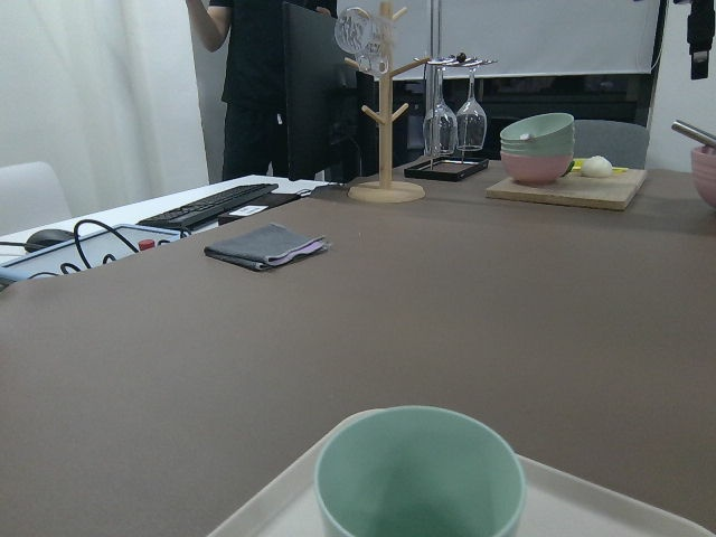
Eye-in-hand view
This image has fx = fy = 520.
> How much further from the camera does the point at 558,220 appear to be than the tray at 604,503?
About 52.9cm further away.
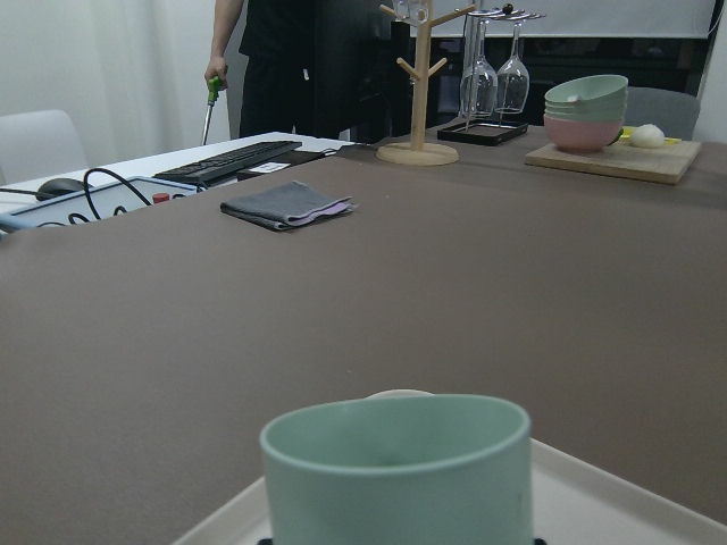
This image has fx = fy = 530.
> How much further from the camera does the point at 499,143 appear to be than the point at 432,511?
About 100.8cm further away.
